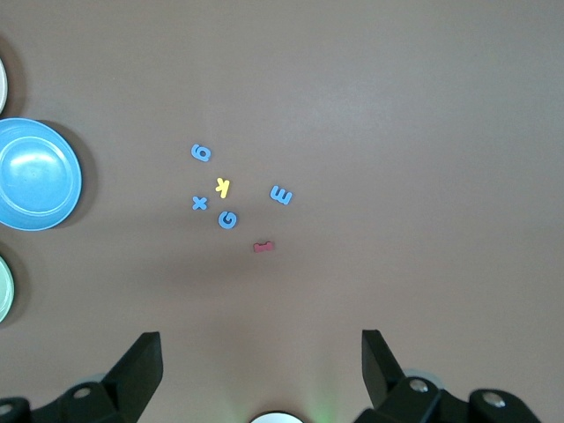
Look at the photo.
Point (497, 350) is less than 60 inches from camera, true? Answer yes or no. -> yes
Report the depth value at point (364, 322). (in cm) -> 66.9 centimetres
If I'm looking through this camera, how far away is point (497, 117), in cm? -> 59.6 centimetres
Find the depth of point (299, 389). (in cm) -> 69.8 centimetres
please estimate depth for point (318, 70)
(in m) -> 0.584 metres
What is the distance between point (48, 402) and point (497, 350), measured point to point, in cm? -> 92.9 centimetres
